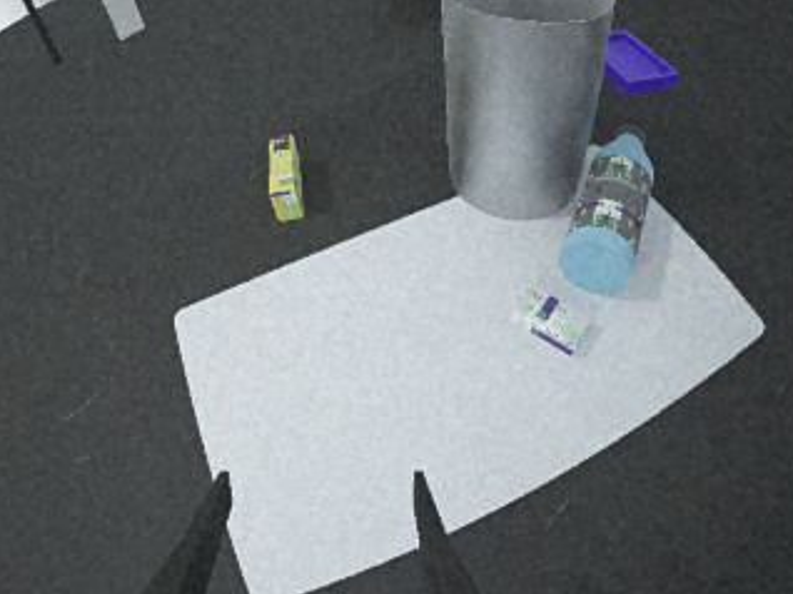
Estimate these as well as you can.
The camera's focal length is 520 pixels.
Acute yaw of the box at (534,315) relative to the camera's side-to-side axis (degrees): 39
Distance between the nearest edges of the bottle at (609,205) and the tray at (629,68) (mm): 119
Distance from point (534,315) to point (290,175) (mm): 227
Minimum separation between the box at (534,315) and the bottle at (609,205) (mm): 24
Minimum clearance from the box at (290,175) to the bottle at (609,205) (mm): 215
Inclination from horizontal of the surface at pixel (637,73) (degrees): 6
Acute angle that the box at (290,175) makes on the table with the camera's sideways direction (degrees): 81
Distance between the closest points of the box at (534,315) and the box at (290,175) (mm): 197
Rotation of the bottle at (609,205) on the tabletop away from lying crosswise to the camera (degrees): 62
